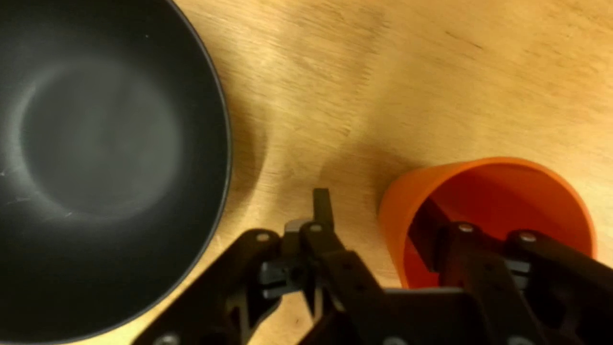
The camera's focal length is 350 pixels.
> Measure how far point x=586, y=40 and the bowl near x=101, y=144 are from each other. Measure in millimeters.
301
> How much is the distance from point x=97, y=90 to point x=110, y=121? Measure in millimeters.
19
> Quick sanity check: the bowl near x=101, y=144 more than 500 millimeters out from the camera?
no
